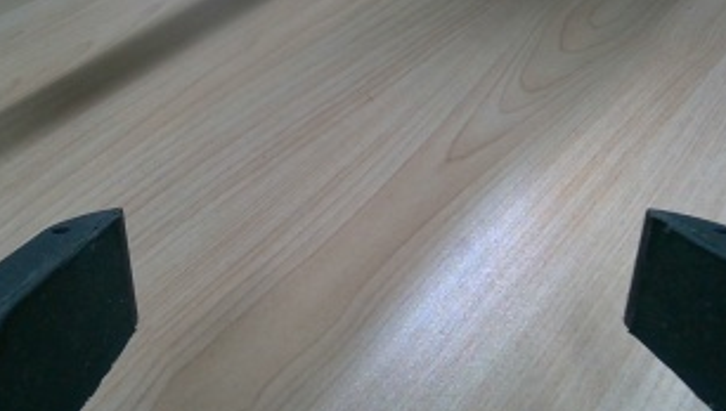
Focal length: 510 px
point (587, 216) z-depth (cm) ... 15
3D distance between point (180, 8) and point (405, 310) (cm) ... 23
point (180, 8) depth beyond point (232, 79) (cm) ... 6
